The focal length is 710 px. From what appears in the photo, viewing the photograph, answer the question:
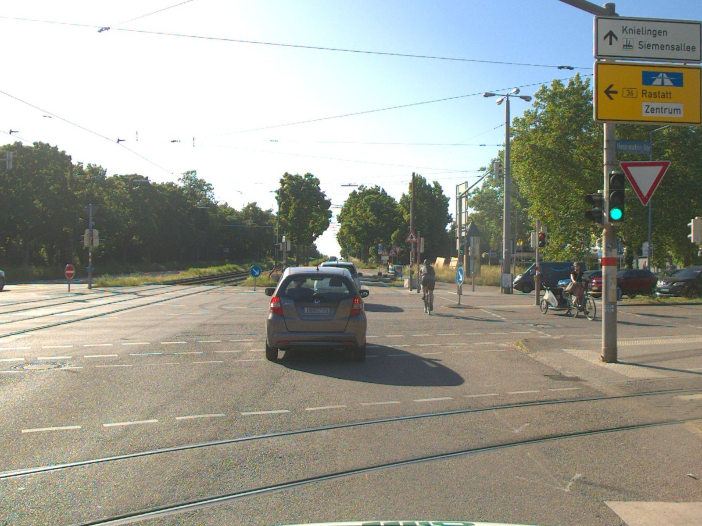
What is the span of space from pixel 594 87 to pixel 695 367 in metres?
4.84

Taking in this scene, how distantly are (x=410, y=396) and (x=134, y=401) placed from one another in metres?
3.33

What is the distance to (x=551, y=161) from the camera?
56156 millimetres

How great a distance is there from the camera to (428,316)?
22156 mm

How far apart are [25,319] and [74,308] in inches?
177

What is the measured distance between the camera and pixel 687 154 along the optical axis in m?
59.1

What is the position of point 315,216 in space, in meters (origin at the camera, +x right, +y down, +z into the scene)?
(-3.29, -4.14, 66.32)

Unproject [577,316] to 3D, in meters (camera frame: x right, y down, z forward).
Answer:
(7.43, 1.67, 22.97)

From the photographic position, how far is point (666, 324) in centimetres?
2090

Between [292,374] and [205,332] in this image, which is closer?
[292,374]

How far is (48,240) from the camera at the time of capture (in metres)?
81.0

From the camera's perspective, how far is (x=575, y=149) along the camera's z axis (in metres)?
56.9

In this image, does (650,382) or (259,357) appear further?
(259,357)

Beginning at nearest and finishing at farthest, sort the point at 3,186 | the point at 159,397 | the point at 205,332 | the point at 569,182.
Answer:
the point at 159,397, the point at 205,332, the point at 569,182, the point at 3,186

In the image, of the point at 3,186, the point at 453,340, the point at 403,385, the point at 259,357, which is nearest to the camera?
the point at 403,385

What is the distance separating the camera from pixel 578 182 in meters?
59.3

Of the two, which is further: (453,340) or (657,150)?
(657,150)

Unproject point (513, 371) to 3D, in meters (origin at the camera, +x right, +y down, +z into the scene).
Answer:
(2.60, 1.65, 11.25)

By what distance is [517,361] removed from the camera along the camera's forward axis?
12.3 m

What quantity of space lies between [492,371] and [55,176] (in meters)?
66.8

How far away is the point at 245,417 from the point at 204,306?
19141 millimetres

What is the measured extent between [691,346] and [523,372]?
19.3ft

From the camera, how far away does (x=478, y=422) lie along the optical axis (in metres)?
7.35
